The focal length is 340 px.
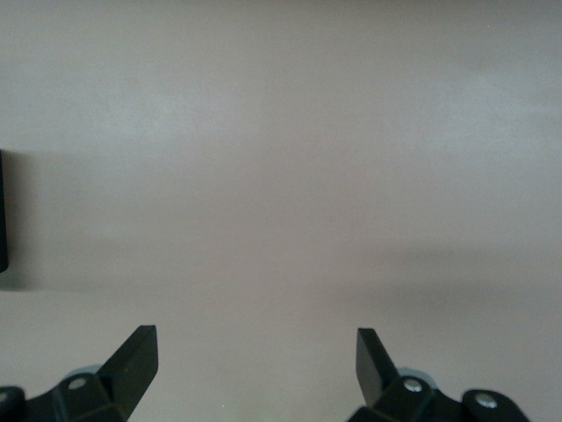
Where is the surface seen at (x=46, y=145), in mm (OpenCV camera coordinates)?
(-410, -116, 582)

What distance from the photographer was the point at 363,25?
545 mm

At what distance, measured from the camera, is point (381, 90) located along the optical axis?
1.830 feet

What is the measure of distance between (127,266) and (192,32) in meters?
0.418

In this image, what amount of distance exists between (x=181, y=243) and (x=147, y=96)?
256mm

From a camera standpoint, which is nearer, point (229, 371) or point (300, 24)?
point (300, 24)

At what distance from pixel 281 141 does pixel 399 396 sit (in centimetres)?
50.4

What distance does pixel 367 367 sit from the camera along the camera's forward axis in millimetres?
133

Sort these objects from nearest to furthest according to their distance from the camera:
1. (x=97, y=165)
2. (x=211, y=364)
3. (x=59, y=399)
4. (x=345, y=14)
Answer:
(x=59, y=399) < (x=345, y=14) < (x=97, y=165) < (x=211, y=364)

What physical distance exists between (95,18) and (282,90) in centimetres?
32.9

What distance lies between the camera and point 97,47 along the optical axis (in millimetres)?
559

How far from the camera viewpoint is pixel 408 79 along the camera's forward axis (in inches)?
21.83

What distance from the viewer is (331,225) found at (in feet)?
1.933

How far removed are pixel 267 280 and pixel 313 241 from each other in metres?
0.108

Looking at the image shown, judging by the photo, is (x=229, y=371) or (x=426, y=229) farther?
(x=229, y=371)

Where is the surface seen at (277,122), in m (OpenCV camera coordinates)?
(-0.009, -0.150, 0.569)

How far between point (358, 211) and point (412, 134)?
0.513ft

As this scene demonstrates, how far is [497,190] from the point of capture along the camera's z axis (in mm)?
574

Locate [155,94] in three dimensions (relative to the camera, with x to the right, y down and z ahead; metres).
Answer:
(-0.214, -0.198, 0.567)

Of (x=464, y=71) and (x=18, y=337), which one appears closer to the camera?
(x=464, y=71)

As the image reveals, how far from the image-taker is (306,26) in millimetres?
548

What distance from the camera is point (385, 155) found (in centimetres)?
57.1

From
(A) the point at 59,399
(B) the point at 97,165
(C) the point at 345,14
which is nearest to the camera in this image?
(A) the point at 59,399
